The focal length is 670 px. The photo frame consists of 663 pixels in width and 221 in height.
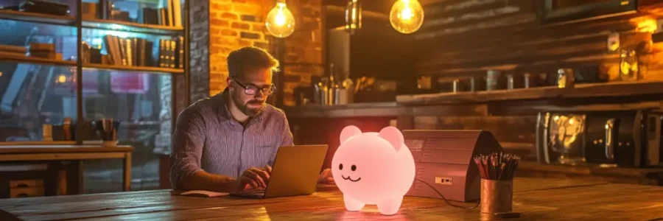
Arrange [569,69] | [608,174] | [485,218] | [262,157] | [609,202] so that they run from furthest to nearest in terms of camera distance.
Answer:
[569,69] > [608,174] > [262,157] > [609,202] > [485,218]

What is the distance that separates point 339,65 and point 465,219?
15.4ft

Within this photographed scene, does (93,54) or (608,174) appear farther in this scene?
(93,54)

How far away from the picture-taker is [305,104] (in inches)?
241

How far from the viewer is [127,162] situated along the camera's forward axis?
16.5ft

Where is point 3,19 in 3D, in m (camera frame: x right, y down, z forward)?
(-2.52, -0.70, 5.18)

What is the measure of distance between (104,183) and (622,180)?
13.9 ft

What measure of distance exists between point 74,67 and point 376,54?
2631mm

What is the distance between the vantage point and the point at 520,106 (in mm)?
4391

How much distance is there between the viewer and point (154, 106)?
20.7ft

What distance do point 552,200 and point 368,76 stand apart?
4327mm

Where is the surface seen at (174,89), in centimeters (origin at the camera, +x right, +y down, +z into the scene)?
(-143, -19, 611)

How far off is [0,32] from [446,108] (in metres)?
3.52

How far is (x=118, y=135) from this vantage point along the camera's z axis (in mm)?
6074

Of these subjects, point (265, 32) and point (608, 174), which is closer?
point (608, 174)

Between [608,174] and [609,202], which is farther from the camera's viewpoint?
[608,174]

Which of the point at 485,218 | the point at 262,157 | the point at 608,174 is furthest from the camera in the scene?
the point at 608,174

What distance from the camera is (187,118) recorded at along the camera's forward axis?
8.87 ft

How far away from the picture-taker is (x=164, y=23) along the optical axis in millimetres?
5879

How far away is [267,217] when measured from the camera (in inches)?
62.6

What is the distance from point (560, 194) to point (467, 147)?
17.1 inches

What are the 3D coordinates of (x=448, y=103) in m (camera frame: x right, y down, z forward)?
(0.81, -0.05, 4.67)

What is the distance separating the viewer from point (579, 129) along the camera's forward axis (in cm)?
394
